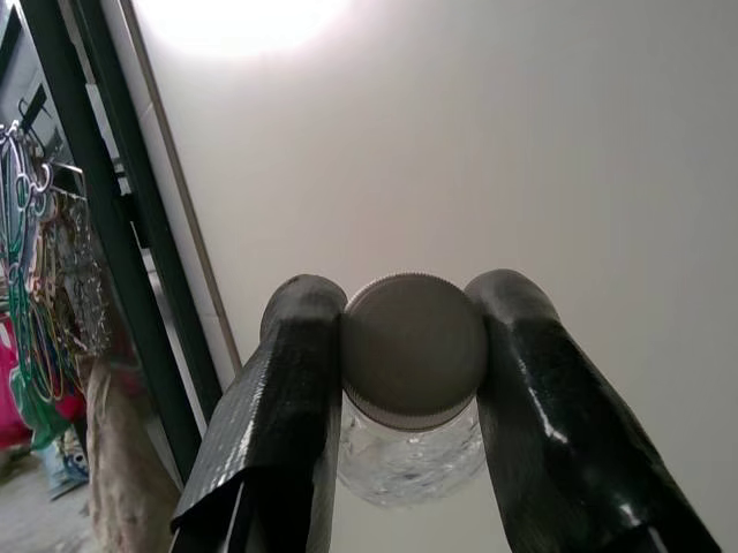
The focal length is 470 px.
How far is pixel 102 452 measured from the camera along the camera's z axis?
0.728 meters

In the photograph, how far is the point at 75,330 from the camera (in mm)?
799

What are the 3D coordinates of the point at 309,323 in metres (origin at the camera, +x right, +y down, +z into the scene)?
(-0.011, 0.008, 0.080)

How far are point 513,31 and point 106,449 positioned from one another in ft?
2.638

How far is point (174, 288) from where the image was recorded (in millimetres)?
730

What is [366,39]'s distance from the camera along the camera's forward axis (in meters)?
0.319

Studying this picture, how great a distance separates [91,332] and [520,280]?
83.8 centimetres

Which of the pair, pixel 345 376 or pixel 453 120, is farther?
pixel 453 120

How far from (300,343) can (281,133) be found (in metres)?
0.384

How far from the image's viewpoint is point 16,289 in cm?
85.0

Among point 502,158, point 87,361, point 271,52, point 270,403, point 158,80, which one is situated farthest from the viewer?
point 87,361

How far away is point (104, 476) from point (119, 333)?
8.68 inches

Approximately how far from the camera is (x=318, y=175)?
0.398 meters

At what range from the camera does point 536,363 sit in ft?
0.227

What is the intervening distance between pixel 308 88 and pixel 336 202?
0.312 ft

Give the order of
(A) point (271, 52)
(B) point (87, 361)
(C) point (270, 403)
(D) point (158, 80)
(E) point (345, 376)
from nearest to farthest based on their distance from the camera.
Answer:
(C) point (270, 403)
(E) point (345, 376)
(A) point (271, 52)
(D) point (158, 80)
(B) point (87, 361)

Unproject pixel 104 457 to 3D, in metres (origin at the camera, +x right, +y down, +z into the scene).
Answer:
(-0.418, 0.285, 0.725)

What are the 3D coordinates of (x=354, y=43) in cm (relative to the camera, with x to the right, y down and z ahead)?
(-1.2, -16.5, 32.8)

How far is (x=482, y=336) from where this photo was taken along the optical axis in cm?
8.4

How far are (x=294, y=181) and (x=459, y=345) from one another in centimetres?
37.0

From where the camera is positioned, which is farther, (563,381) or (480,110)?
(480,110)

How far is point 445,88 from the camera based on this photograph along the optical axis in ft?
0.921

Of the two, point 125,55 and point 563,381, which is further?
point 125,55
